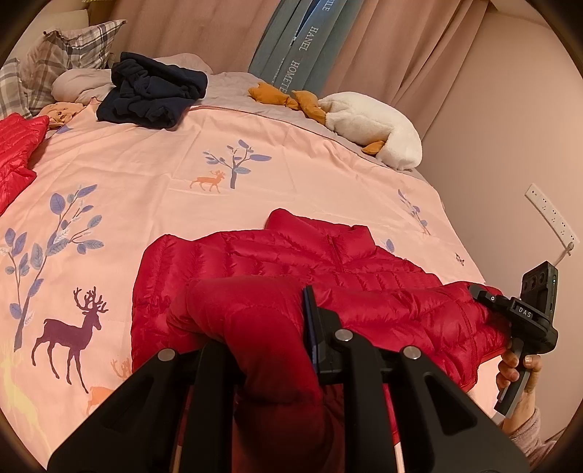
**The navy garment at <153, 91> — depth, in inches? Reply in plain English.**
The camera sees the navy garment at <153, 91> at a depth of 15.5 inches.

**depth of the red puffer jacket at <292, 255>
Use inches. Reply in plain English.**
The red puffer jacket at <292, 255> sits 11.4 inches from the camera.

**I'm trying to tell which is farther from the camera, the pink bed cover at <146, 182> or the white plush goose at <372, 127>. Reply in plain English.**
Seen from the camera, of the pink bed cover at <146, 182> and the white plush goose at <372, 127> the further one is the white plush goose.

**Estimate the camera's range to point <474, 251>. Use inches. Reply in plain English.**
The z-distance from the camera to point <474, 251> is 36.5 inches.

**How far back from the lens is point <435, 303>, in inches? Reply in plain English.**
From the lens, point <435, 303> is about 5.8 inches away.

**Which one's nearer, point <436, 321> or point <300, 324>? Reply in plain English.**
In this photo, of point <436, 321> and point <300, 324>, the one closer to the camera is point <300, 324>.

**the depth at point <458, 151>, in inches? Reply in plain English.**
Relative to the camera, point <458, 151> sits at a depth of 42.3 inches.

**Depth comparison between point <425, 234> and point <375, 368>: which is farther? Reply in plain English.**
In terms of distance to the camera, between point <425, 234> and point <375, 368> the larger belongs to point <425, 234>.

